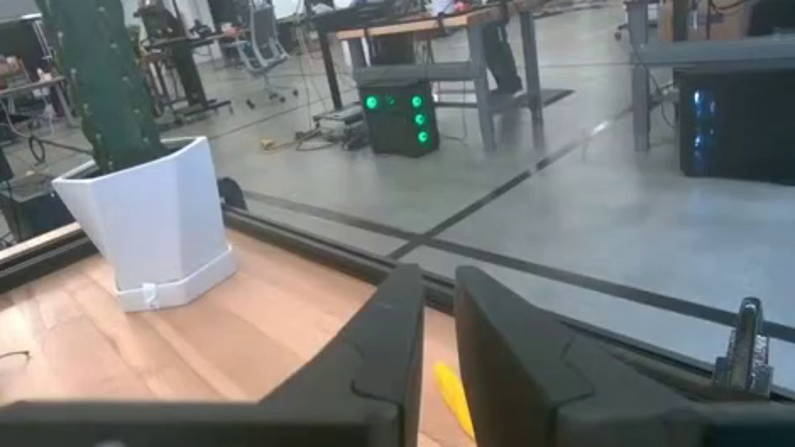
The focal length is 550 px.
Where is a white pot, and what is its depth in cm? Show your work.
Pixel: (144, 209)
Edge pixels: (132, 168), (169, 305)
Size in the image = √((169 - 132)² + (305 - 168)²) = 142 px
Real size ≈ 14.0 cm
Distance from the camera = focal length × real size / size in the image = 550 × 14.0 / 142 = 54.2 cm
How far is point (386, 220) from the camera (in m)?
2.808
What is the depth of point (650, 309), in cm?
177.4
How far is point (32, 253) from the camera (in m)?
0.735
